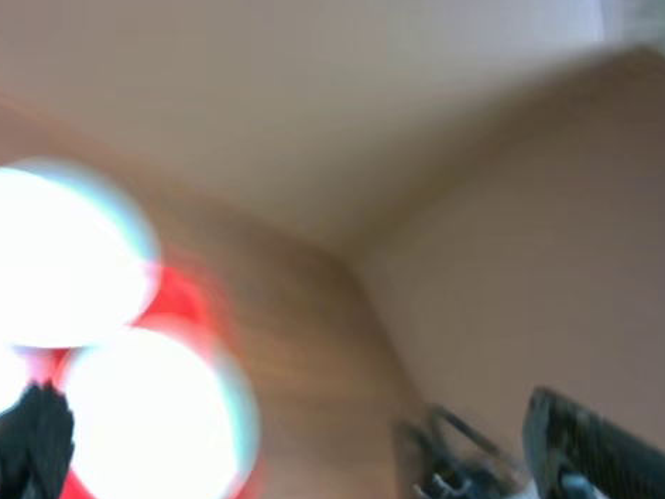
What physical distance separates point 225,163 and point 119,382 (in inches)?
17.35

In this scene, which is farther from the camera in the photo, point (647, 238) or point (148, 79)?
point (647, 238)

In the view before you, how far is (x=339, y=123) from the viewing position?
780 mm

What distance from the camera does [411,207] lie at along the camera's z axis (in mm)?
1031

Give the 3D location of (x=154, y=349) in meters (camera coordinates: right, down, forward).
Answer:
(-0.187, 0.106, 0.468)

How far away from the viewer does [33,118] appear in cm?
54.1

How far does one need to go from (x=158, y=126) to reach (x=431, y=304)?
64.4 centimetres

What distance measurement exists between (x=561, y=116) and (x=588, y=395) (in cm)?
51.6

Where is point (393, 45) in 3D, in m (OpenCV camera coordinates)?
(0.090, -0.306, 0.699)

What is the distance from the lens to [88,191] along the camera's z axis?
538mm

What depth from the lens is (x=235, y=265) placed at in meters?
0.697

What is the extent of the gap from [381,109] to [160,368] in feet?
1.820

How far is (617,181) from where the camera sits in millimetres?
836

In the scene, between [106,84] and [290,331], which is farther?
[290,331]

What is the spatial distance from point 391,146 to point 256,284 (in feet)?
1.216

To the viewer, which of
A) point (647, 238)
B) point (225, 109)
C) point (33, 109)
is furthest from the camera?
point (647, 238)

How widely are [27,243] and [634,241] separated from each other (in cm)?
88.1

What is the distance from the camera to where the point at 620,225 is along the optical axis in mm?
817

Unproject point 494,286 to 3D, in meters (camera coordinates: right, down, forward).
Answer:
(0.315, 0.072, 0.922)

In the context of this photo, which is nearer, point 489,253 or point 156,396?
point 156,396

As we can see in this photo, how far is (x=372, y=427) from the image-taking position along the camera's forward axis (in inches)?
28.52

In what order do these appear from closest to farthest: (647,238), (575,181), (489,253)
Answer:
(647,238) → (575,181) → (489,253)

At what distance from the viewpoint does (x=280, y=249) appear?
85.5cm
